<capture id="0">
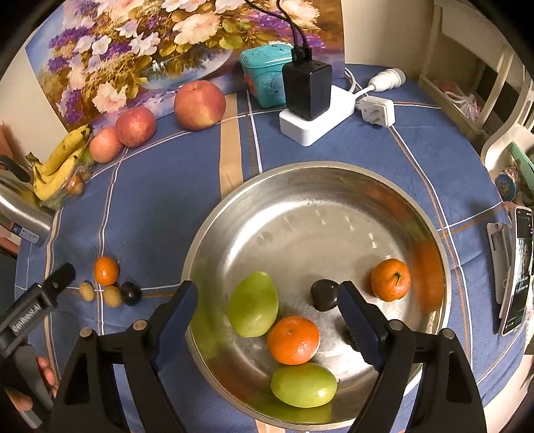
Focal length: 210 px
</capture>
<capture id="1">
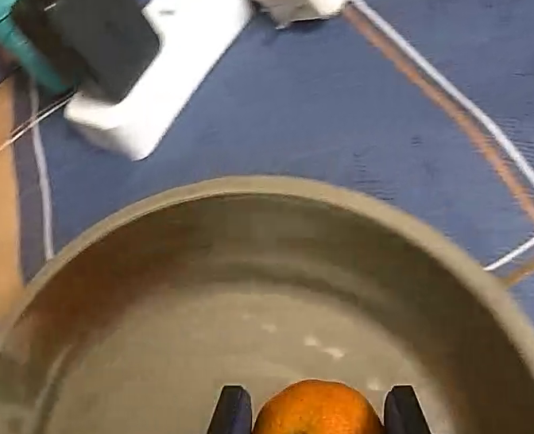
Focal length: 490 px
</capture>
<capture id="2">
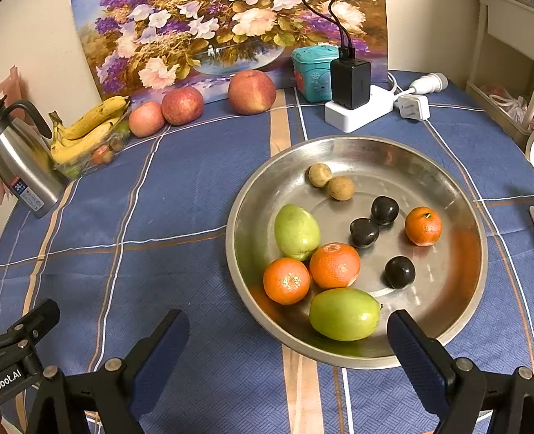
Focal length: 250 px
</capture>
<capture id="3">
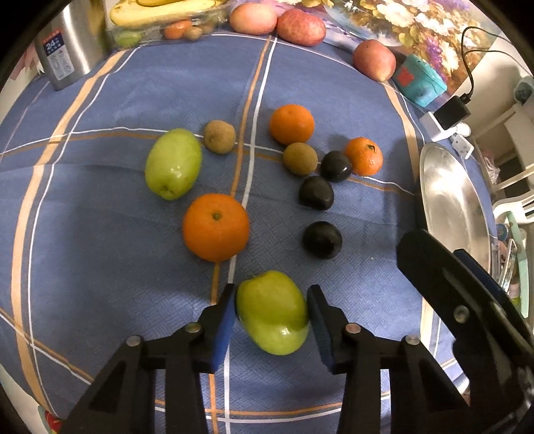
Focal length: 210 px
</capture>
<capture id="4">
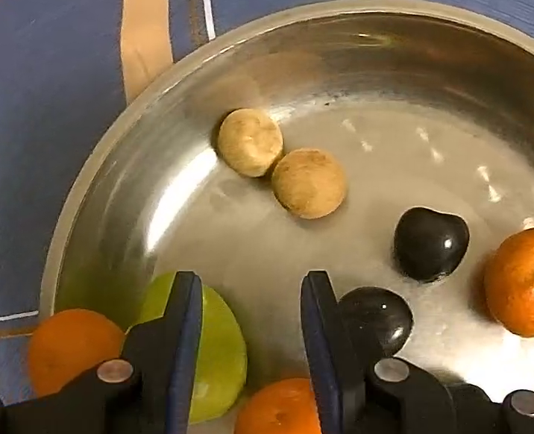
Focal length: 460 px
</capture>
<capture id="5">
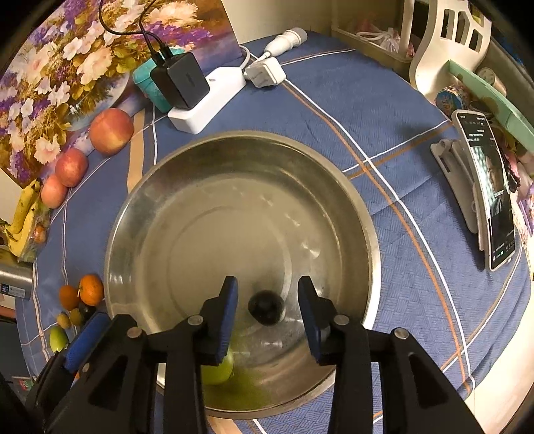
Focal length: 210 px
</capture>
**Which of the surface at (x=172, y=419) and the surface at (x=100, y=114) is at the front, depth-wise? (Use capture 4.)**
Should be the surface at (x=172, y=419).

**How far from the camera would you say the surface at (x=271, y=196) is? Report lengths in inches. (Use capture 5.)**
I'd estimate 6.9 in.

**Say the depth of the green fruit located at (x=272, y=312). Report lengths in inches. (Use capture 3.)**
It's 3.9 in away.

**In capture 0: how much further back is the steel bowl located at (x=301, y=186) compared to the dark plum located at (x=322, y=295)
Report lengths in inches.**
By about 1.6 in.

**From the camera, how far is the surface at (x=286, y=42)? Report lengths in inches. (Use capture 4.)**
It's 6.5 in away.

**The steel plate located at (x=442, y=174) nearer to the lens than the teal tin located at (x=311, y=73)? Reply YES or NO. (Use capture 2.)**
YES

